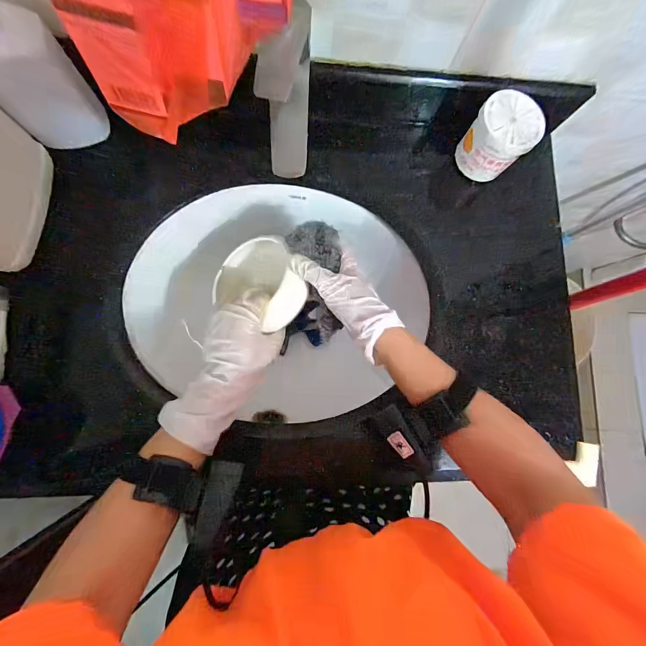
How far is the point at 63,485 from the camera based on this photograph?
338 millimetres

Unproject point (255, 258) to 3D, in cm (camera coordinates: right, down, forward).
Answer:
(-9.4, -9.0, 46.0)

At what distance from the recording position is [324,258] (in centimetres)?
37.6

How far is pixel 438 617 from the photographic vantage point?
20.6 cm

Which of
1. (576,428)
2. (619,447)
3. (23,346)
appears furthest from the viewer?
(619,447)

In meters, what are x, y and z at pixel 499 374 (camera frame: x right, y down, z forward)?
(0.237, 0.069, 0.444)

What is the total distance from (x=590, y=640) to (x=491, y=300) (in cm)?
35.6

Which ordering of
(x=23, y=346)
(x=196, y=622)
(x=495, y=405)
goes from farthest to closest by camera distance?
(x=23, y=346)
(x=495, y=405)
(x=196, y=622)

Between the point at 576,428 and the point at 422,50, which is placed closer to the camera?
the point at 422,50

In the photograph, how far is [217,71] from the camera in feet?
0.68

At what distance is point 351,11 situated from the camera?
0.34m

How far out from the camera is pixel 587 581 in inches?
7.69

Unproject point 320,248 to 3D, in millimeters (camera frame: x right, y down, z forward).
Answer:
(-2, -86, 378)

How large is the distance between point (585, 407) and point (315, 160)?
1380mm

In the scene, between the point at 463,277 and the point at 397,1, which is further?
the point at 463,277

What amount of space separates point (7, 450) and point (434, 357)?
44.4 centimetres

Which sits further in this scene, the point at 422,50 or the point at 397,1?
the point at 422,50

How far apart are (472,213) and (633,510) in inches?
61.90

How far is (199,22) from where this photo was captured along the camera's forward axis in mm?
177

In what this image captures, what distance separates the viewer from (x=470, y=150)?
43.0cm

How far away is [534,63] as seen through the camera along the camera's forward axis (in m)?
0.41

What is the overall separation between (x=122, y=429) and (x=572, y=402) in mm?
565

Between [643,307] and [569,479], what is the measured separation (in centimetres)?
162.4
